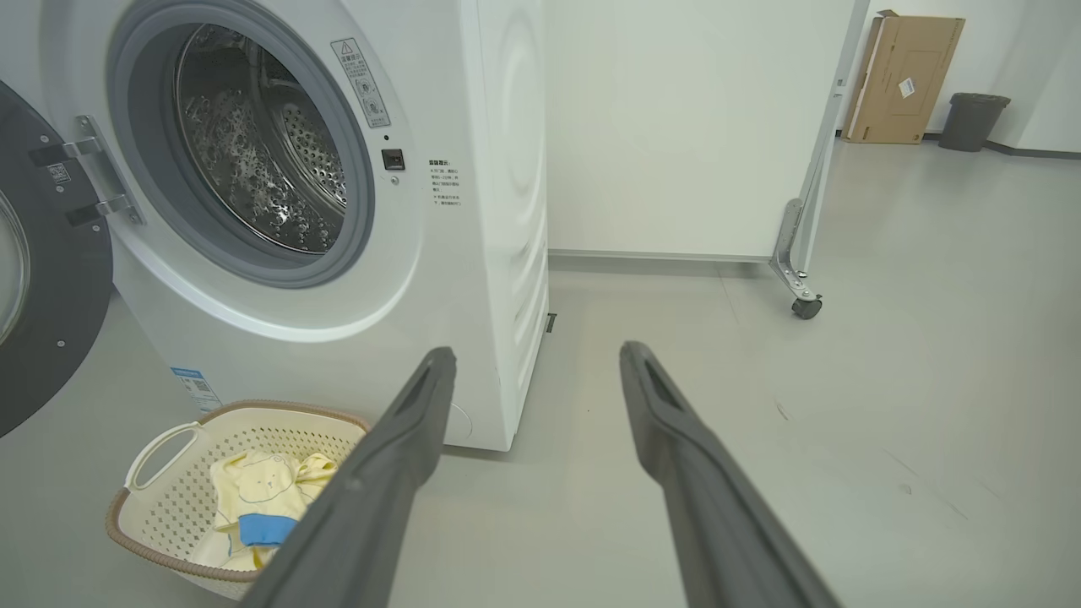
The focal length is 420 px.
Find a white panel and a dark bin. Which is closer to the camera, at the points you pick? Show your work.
White panel: at (675, 126), depth ~ 94.9 cm
Dark bin: at (976, 121), depth ~ 224.4 cm
Compare the depths: 94.9 < 224.4
Closer: white panel
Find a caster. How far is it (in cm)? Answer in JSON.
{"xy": [806, 307], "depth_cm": 94.8}
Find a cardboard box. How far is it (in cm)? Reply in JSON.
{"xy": [908, 80], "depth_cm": 224.6}
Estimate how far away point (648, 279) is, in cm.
114.0
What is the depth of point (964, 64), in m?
2.205
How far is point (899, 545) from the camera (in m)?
0.523
